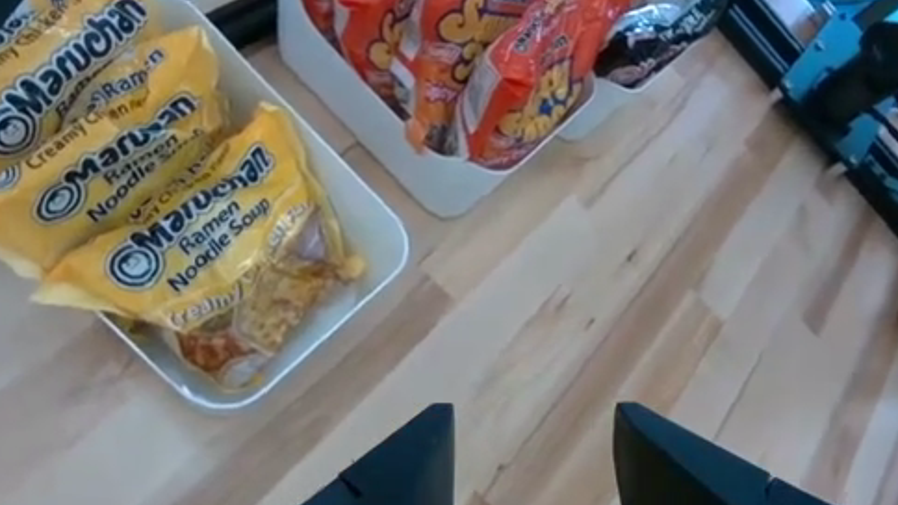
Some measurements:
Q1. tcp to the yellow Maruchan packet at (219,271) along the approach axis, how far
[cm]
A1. 19 cm

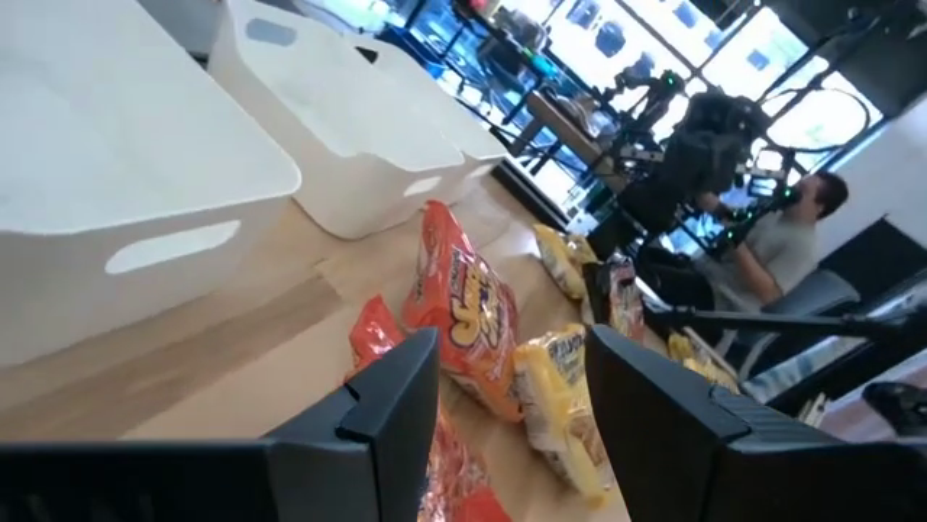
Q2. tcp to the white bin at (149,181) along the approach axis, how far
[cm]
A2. 18 cm

